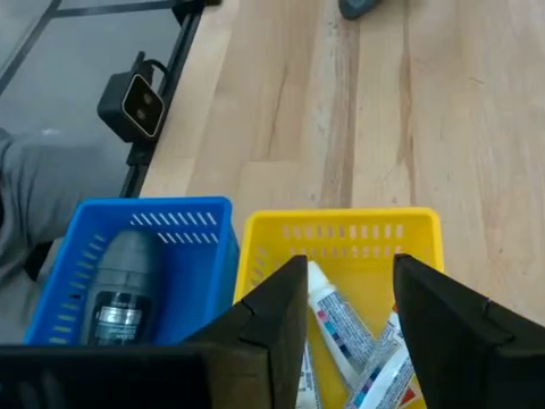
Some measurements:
> hmm, the white tube at pixel <308, 392>... left of my hand or right?
Left.
> For the next grasp on the yellow basket at pixel <351, 239>, shift left or shift right?
Right.
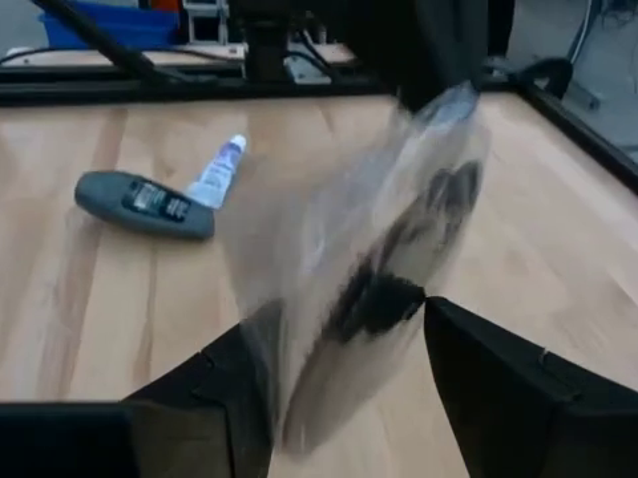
> hmm, the small white tube... left of my hand or right?
Left.
